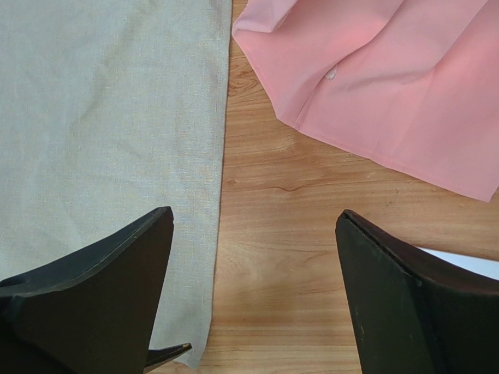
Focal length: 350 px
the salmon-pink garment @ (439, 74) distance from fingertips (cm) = 24.3
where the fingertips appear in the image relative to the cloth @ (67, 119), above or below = below
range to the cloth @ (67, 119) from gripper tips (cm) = 36.7
